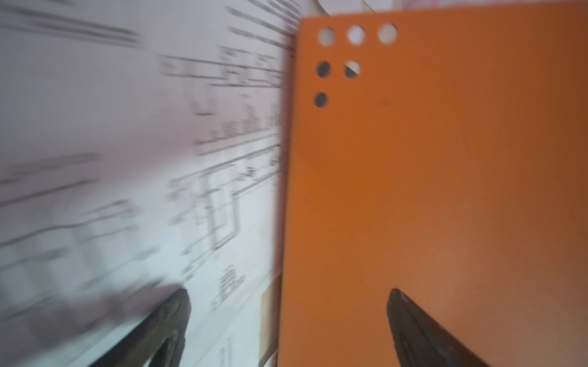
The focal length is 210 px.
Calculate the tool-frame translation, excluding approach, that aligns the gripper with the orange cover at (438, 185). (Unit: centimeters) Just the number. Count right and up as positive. (8, 4)
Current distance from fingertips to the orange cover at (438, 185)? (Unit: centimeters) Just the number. 10
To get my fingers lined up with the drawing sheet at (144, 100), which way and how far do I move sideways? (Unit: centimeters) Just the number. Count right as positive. -4
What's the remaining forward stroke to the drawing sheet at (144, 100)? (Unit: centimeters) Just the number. 1
